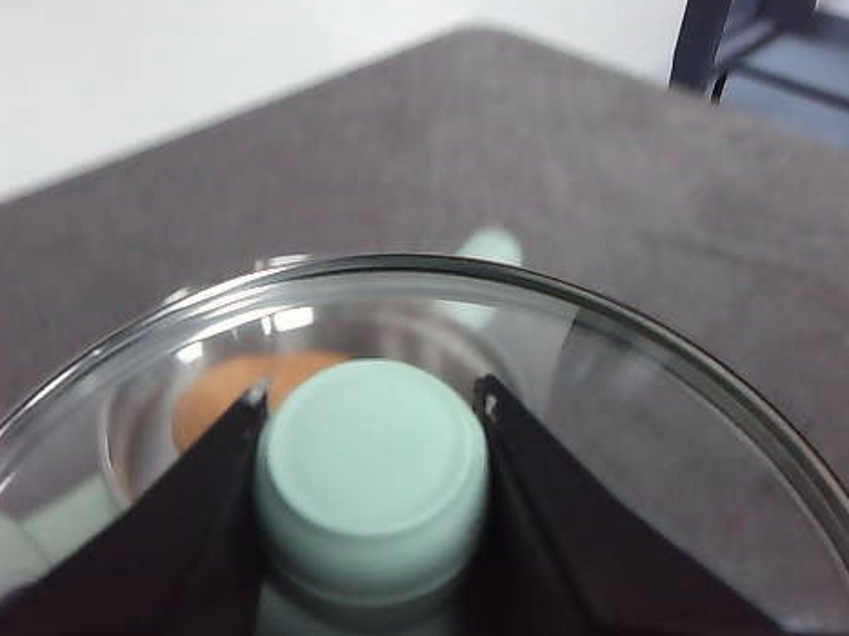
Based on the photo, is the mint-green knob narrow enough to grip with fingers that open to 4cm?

yes

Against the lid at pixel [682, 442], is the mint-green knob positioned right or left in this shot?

left

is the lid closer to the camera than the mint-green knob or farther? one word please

farther

